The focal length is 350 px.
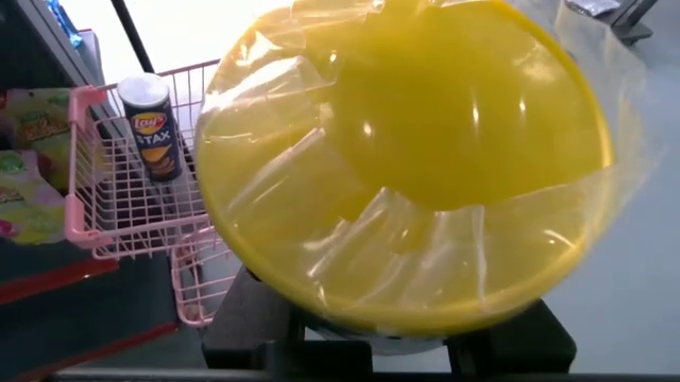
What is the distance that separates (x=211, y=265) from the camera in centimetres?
118.3

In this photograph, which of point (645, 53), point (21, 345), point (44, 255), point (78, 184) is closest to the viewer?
point (78, 184)

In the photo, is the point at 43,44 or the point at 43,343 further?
the point at 43,343

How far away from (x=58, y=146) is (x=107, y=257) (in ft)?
0.975

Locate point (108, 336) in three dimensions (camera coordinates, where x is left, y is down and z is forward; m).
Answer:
(0.638, 0.402, 0.957)

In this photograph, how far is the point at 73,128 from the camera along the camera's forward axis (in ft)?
1.858

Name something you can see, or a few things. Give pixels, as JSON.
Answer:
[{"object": "yellow-lidded can", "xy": [413, 159]}]

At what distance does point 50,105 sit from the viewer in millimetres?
632

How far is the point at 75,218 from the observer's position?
484 mm

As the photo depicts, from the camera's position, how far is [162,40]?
1.748 metres

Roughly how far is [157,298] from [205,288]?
0.148 m

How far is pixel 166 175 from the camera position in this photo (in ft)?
2.137

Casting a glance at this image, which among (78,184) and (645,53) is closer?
(78,184)

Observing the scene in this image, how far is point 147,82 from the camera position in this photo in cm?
52.3

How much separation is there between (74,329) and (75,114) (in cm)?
69.4

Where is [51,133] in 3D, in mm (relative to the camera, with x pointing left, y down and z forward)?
(543, -111, 651)

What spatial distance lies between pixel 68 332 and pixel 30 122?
626 mm

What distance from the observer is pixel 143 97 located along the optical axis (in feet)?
1.679
